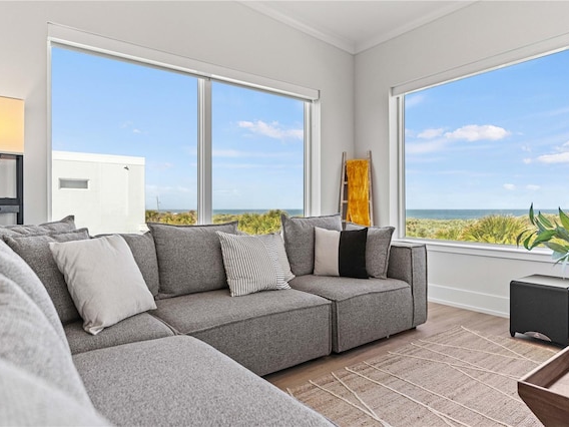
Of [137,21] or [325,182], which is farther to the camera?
[325,182]

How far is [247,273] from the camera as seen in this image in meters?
2.52

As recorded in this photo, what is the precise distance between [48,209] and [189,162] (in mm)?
1259

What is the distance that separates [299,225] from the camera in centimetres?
327

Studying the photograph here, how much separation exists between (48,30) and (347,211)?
3501 mm

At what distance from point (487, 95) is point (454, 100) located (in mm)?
353

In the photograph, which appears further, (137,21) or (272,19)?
(272,19)

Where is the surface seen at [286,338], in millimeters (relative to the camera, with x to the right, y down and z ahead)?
(8, 729, 2247)

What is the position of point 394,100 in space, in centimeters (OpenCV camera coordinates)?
(130, -133, 458)

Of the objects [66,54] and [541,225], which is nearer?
[541,225]

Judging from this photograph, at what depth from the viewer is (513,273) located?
3.54 m

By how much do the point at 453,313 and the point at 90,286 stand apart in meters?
3.20

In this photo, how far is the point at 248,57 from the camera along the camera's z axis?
387cm

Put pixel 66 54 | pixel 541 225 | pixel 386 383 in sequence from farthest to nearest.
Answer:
1. pixel 66 54
2. pixel 386 383
3. pixel 541 225

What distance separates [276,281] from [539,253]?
240cm

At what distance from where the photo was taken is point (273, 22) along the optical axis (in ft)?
13.3

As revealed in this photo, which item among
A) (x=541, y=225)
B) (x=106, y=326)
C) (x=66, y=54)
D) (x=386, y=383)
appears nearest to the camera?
(x=541, y=225)

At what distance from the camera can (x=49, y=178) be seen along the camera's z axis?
2847 millimetres

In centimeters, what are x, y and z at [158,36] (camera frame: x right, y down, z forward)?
(-107, -151, 326)

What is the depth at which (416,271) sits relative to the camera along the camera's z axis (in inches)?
120

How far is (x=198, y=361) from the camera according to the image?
1.35 m

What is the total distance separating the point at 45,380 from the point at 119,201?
300cm

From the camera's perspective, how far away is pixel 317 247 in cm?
323
